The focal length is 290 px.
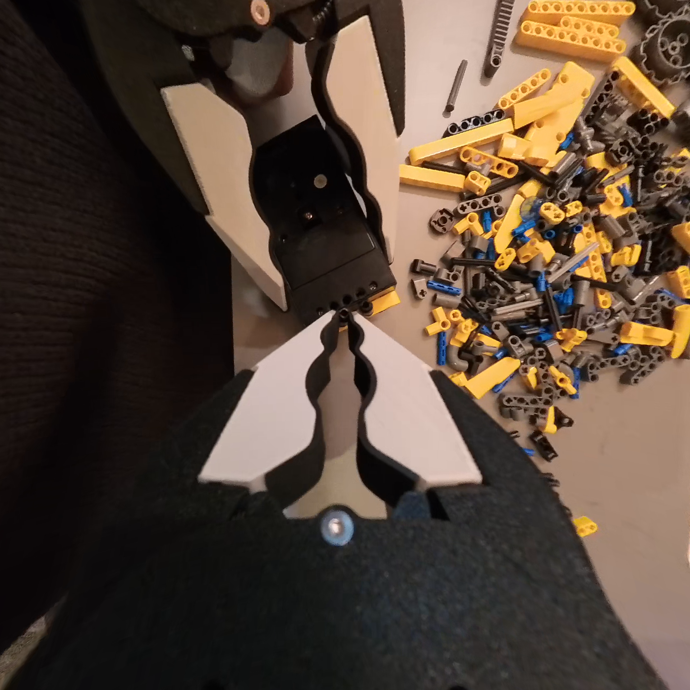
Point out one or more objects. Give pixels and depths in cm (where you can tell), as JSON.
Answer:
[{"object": "pin", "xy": [343, 313]}, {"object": "block", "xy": [325, 242], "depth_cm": 15.9}]

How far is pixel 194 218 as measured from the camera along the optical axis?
186mm

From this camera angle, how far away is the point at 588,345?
20.9 centimetres

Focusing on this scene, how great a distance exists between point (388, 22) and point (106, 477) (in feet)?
0.81

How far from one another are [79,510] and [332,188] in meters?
0.21

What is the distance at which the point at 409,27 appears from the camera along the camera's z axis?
0.617ft

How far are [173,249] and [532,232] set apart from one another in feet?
0.76

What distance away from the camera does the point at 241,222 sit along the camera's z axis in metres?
0.13

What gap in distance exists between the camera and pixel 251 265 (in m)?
0.14

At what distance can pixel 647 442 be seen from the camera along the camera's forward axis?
0.716 feet

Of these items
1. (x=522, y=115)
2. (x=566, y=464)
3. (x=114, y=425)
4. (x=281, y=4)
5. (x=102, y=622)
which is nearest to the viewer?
(x=102, y=622)

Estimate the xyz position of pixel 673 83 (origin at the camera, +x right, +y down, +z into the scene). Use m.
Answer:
(0.217, -0.173, 0.191)

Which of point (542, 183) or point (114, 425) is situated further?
point (542, 183)

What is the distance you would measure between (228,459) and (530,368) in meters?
0.20

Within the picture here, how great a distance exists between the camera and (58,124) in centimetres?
12.3

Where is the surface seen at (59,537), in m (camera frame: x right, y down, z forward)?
(-0.138, 0.093, 0.140)

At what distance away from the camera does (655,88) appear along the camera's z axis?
0.639 feet

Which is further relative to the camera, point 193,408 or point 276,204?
point 193,408
